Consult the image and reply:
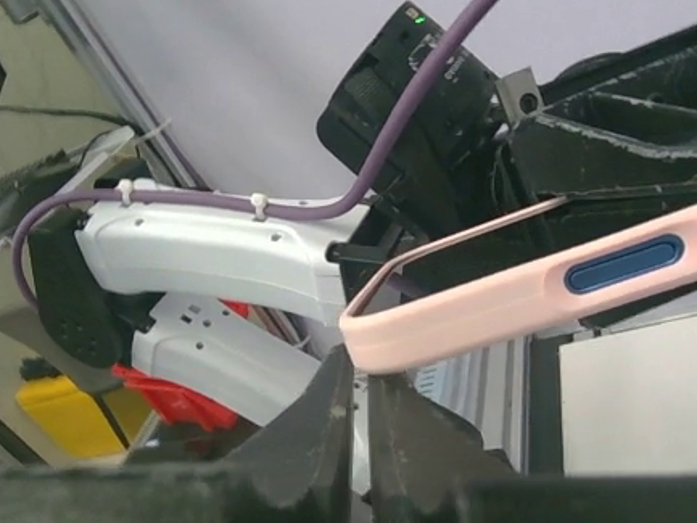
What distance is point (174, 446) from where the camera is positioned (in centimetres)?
79.8

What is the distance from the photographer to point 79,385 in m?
2.24

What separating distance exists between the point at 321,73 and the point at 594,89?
1.617ft

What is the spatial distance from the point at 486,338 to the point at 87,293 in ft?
1.10

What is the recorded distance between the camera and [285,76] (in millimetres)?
646

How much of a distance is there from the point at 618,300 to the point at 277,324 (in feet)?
2.27

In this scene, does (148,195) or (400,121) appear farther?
(148,195)

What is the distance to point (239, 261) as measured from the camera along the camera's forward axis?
0.34m

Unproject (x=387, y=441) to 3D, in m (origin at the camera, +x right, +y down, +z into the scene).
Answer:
(0.005, 0.026, 0.088)

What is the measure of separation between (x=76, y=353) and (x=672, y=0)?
0.55 m

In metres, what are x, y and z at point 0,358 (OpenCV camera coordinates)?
(-1.389, 0.387, 2.524)

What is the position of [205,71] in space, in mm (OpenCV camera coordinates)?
(-149, -198, 667)

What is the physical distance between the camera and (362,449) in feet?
0.28

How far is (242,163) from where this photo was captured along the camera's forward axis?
719 mm

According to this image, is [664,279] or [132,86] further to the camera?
[132,86]

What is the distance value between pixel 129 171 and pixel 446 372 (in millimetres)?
438

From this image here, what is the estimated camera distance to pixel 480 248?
173mm

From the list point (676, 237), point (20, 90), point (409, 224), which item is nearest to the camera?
point (676, 237)

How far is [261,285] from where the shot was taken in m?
0.34

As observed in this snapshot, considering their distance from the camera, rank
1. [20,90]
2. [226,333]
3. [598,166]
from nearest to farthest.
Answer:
[598,166] → [226,333] → [20,90]

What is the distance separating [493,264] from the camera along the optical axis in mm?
173

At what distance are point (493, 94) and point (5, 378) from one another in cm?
275.4

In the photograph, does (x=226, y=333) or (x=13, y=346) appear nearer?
(x=226, y=333)
